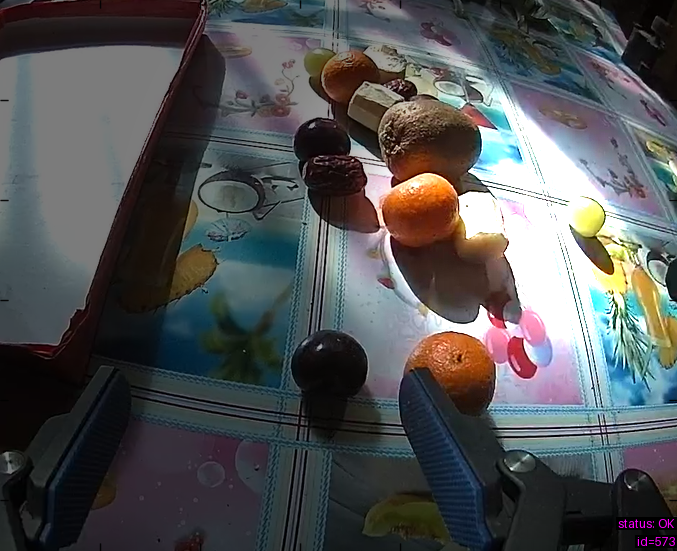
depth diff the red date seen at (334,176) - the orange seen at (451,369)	6cm
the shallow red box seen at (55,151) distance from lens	21cm
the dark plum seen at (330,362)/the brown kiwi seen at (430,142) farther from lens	the brown kiwi
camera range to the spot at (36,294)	16cm
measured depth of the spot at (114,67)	26cm
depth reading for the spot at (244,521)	14cm
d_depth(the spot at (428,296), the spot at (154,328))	3cm
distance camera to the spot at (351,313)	19cm
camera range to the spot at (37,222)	18cm
